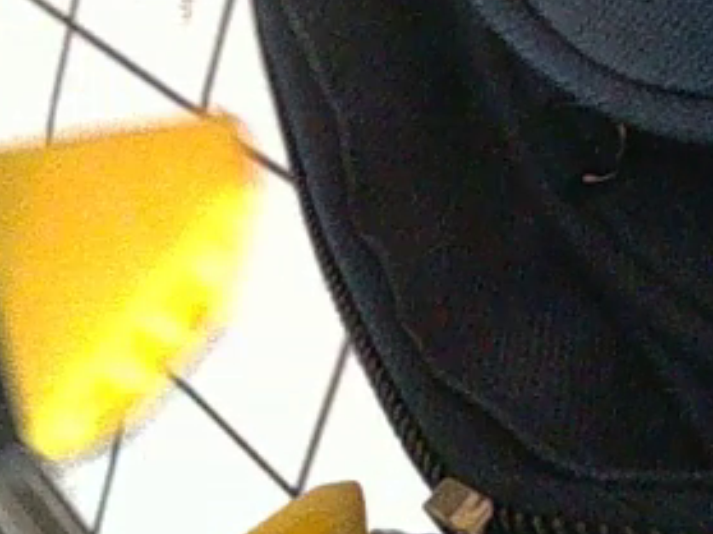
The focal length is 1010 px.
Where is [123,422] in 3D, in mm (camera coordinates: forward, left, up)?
(192, 43, -28)

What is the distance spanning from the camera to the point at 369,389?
328mm

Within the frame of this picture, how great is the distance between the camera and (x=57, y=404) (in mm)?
174

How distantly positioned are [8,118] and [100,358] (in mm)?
341

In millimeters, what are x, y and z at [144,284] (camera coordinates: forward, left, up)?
(170, 35, -3)

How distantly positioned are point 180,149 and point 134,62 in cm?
24.8

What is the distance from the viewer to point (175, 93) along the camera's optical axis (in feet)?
1.267

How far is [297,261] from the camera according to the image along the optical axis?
13.58 inches

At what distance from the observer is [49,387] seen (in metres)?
0.175

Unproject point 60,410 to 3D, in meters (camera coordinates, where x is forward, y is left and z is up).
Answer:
(0.174, 0.049, -0.024)

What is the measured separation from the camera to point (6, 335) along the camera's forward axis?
0.587 feet

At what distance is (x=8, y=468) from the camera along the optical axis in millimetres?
179

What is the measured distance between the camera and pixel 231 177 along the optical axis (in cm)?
16.6

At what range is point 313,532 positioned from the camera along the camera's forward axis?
0.084 m

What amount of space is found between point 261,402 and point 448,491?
27.9 centimetres
